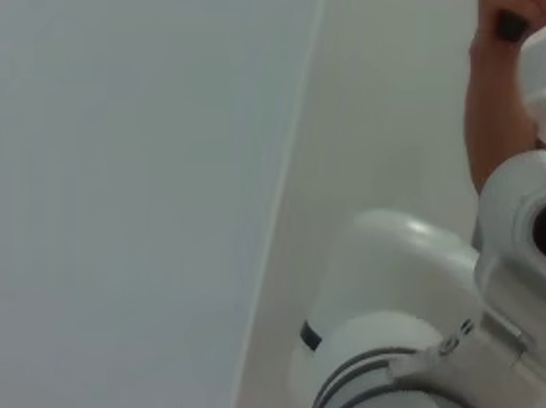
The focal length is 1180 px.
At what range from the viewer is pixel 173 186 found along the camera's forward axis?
82.1 centimetres

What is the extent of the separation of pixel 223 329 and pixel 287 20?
0.731 ft

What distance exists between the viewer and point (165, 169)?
821 millimetres

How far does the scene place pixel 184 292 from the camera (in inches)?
32.26

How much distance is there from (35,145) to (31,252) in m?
0.07

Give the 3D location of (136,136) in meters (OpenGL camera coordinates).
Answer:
(-0.095, 0.047, -0.820)

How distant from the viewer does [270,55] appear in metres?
0.83

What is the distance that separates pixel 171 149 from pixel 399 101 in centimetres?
110.1

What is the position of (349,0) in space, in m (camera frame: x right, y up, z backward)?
(0.122, 0.326, -1.878)

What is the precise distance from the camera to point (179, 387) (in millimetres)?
818

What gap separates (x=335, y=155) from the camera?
6.143ft

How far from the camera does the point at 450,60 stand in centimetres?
188.7

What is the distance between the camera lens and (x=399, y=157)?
6.167 ft

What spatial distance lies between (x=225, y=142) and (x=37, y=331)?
0.18 meters

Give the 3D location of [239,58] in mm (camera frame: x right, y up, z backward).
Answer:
(-24, 103, -828)

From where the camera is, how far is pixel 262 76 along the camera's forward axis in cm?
82.9

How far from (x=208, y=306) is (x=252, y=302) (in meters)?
0.03

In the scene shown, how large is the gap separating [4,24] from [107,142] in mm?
110
